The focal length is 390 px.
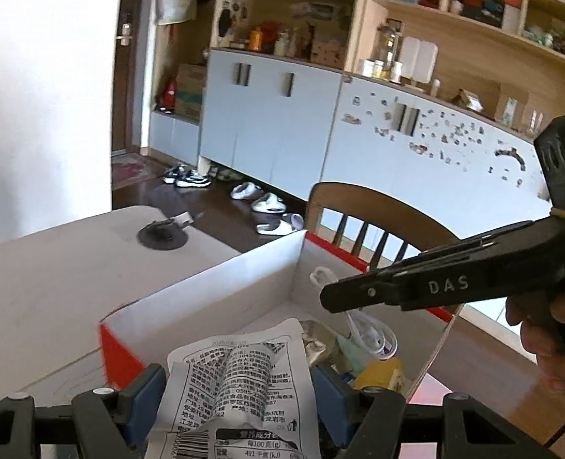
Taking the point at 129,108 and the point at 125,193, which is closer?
the point at 125,193

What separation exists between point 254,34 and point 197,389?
2.660 m

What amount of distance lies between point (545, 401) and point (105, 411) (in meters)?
2.094

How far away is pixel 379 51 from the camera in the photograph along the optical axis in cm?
203.7

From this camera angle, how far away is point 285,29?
242.0 cm

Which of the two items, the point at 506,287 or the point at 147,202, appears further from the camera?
the point at 147,202

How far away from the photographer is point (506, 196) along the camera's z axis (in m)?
1.619

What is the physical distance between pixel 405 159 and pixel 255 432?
1.936m

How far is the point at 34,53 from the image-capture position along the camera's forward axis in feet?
2.996

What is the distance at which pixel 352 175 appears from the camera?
6.936 feet

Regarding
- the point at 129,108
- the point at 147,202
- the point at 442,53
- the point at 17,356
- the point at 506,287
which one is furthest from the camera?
the point at 129,108

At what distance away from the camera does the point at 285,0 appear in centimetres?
234.8

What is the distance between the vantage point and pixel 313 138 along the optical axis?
219.8 centimetres

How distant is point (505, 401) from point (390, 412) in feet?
6.025

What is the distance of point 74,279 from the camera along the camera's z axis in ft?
1.540

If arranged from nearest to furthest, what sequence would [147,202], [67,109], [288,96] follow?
1. [67,109]
2. [288,96]
3. [147,202]

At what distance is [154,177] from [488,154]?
2.250m

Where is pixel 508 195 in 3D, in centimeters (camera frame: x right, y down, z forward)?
(107.5, -18.9, 160.7)

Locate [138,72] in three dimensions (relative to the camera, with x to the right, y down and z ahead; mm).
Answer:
(-1141, -1339, 2870)

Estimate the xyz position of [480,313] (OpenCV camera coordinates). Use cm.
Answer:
(108.9, 41.7, 187.0)

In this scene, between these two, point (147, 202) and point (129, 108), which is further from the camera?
point (129, 108)

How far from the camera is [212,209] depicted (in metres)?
2.504

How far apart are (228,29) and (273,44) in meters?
0.332
